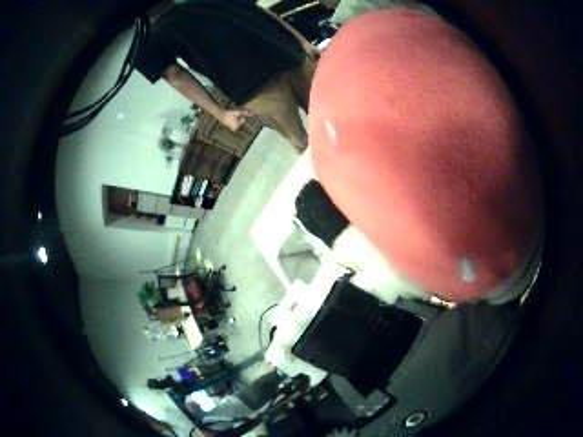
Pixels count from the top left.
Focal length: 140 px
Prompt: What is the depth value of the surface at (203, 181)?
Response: 76.8 inches

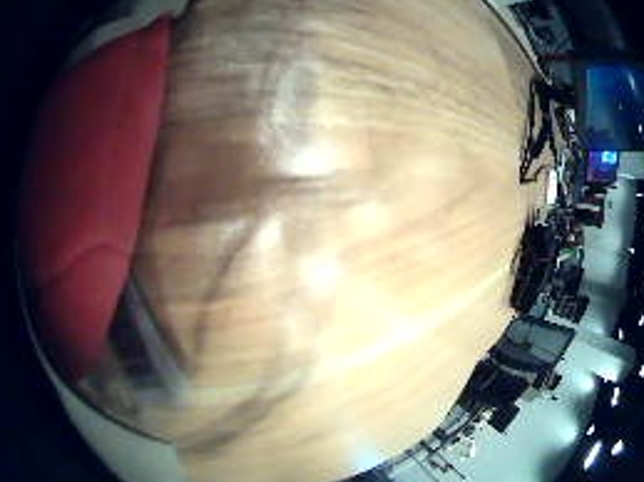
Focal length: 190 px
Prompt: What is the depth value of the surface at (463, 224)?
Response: 2.8 inches

